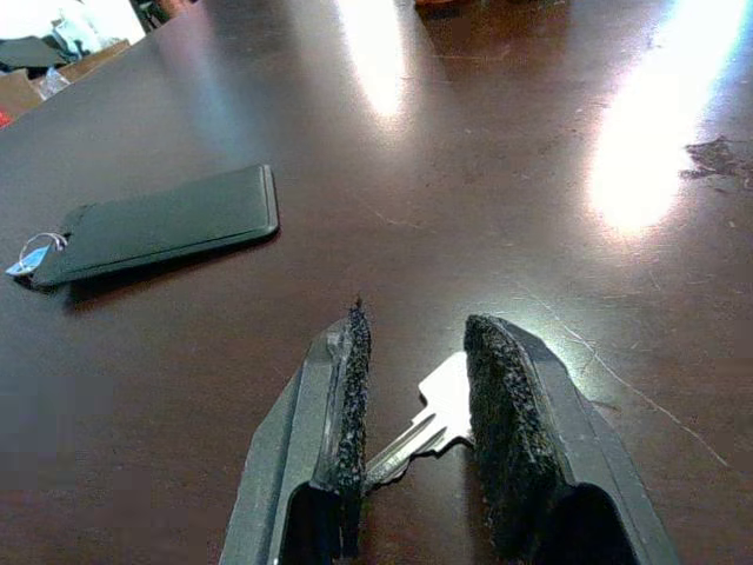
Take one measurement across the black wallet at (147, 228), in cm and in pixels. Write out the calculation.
True size ≈ 13.5 cm
Opposite edges: (18, 259), (276, 198)
Size in pixels = √((276 - 18)² + (259 - 198)²) = 265 px
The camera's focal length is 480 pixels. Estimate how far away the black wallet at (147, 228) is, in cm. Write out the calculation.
Depth = focal length · true size / size in pixels = 480 · 13.5 / 265 = 24.5 cm
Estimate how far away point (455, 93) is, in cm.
27.5
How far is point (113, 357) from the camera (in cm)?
17.8
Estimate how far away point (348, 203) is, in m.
0.218
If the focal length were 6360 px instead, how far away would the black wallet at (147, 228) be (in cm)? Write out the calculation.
Depth = focal length · true size / size in pixels = 6360 · 13.5 / 265 = 324.0 cm
